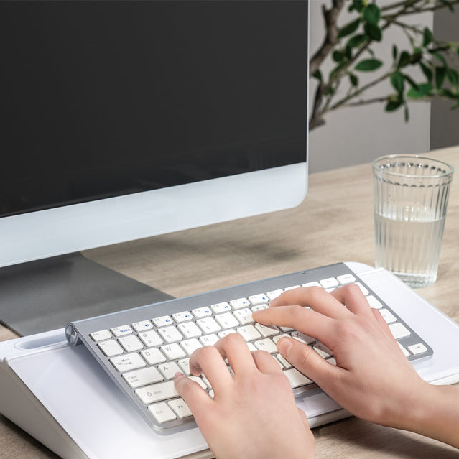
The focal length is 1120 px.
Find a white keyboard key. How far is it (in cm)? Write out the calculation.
Position in the image: (156, 392)
Opposite edges: (137, 396), (175, 389)
Apparent span = sqrt((175 - 137)**2 + (396 - 389)**2) = 39 px
Actual span ~ 2.8 cm
Distance = focal length * actual span / apparent span = 1120 * 2.8 / 39 = 80.4 cm
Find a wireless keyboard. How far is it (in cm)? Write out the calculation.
Position in the image: (204, 323)
Opposite edges: (72, 343), (391, 309)
Apparent span = sqrt((391 - 72)**2 + (343 - 309)**2) = 321 px
Actual span ~ 25.5 cm
Distance = focal length * actual span / apparent span = 1120 * 25.5 / 321 = 89.0 cm
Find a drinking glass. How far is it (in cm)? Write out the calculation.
Position in the image: (410, 215)
Opposite edges: (410, 155), (410, 284)
Apparent span = 284 - 155 = 129 px
Actual span ~ 12.9 cm
Distance = focal length * actual span / apparent span = 1120 * 12.9 / 129 = 112.0 cm
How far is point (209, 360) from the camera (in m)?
0.82
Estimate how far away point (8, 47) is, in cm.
91.8
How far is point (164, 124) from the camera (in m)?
1.02
